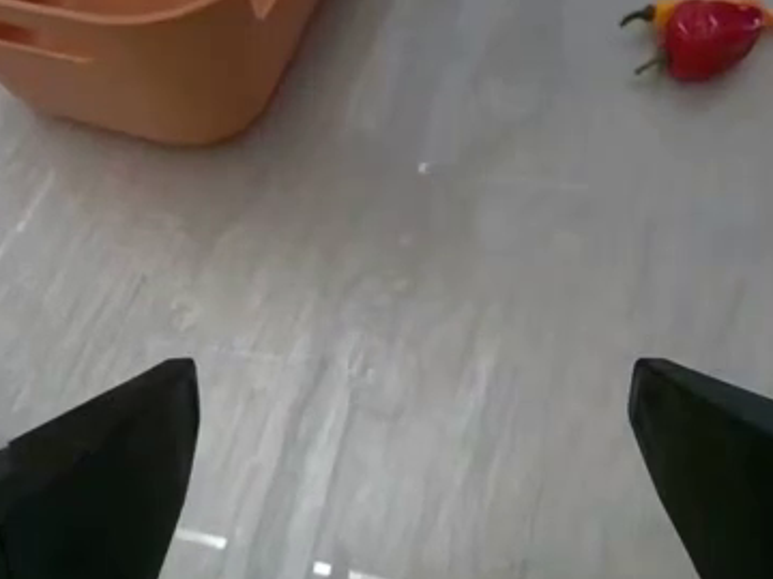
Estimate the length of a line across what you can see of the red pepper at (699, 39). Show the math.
True span ≈ 3.1 cm
Opposite edges: (668, 21), (738, 63)
Span in the image = √((738 − 668)² + (63 − 21)²) = 82 px
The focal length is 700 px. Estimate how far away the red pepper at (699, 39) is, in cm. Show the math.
Depth = focal length × true span ÷ span in the image = 700 × 3.1 ÷ 82 = 26.5 cm
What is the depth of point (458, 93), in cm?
27.9
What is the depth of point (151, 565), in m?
0.089
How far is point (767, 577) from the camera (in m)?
0.077
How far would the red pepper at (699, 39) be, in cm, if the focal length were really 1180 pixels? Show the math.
Depth = focal length × true span ÷ span in the image = 1180 × 3.1 ÷ 82 = 44.6 cm
